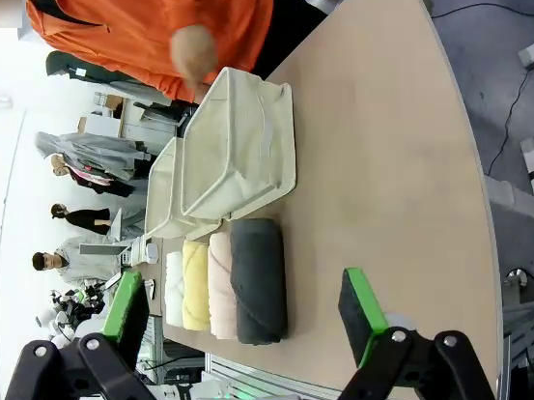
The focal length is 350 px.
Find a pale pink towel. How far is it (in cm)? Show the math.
Position in the image: (222, 299)
Edge pixels: (218, 233), (224, 338)
Apparent size = sqrt((224 - 218)**2 + (338 - 233)**2) = 105 px
Physical size ~ 21.1 cm
Distance = focal length * physical size / apparent size = 350 * 21.1 / 105 = 70.3 cm
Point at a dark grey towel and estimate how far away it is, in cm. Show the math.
Position in the image: (259, 267)
Edge pixels: (254, 220), (261, 344)
Apparent size = sqrt((261 - 254)**2 + (344 - 220)**2) = 124 px
Physical size ~ 20.4 cm
Distance = focal length * physical size / apparent size = 350 * 20.4 / 124 = 57.6 cm
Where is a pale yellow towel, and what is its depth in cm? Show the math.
Position in the image: (194, 250)
Edge pixels: (196, 242), (196, 329)
Apparent size = 329 - 242 = 87 px
Physical size ~ 21.0 cm
Distance = focal length * physical size / apparent size = 350 * 21.0 / 87 = 84.5 cm
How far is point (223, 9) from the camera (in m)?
0.769
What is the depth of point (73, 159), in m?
2.679
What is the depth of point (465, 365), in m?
0.080
